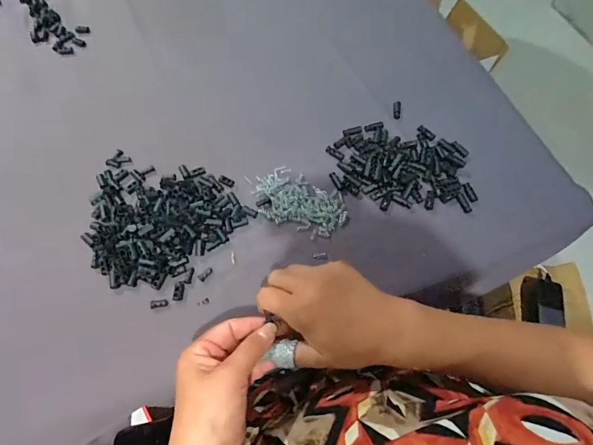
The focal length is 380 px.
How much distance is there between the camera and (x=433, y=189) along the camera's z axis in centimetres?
46.4

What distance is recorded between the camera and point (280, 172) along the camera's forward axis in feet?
1.549

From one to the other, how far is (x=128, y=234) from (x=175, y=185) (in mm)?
77

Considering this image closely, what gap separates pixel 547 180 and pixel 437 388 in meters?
0.339

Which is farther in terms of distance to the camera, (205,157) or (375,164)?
(205,157)

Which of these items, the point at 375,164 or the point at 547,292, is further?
the point at 547,292

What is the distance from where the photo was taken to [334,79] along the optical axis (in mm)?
586

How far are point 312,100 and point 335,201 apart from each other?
219 millimetres

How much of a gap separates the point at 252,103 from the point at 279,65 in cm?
7.5

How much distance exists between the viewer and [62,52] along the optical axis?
0.576 metres

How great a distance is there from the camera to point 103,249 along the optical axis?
0.412 meters

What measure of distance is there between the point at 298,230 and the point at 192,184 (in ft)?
0.446

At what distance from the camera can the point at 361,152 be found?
48.9cm

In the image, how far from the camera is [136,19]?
24.42 inches

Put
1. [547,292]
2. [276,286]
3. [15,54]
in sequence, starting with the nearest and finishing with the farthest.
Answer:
[276,286] → [15,54] → [547,292]

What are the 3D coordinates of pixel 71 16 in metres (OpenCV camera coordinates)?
(-0.355, -0.325, 0.614)

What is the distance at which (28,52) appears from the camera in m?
0.569

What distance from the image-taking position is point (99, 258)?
0.412 meters

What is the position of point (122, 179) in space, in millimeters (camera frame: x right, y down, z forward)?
(-211, -52, 462)

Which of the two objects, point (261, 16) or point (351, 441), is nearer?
point (351, 441)

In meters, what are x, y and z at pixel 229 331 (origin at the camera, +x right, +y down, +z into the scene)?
(-0.059, 0.096, 0.328)

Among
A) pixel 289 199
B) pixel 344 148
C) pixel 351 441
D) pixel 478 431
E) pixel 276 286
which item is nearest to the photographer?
pixel 478 431

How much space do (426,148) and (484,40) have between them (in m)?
0.756
